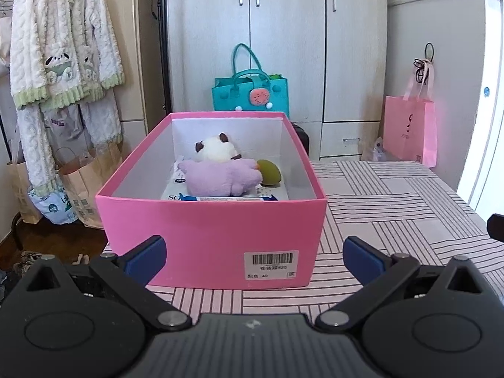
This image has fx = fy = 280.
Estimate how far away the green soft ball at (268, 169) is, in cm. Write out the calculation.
Physical size ≈ 4.6 cm
Edge pixels: (266, 160), (273, 187)
Size in pixels = √((273 − 266)² + (187 − 160)²) = 28 px
Depth = focal length × physical size ÷ size in pixels = 280 × 4.6 ÷ 28 = 46.0 cm
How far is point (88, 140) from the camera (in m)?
1.251
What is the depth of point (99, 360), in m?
0.038
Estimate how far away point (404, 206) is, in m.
0.402
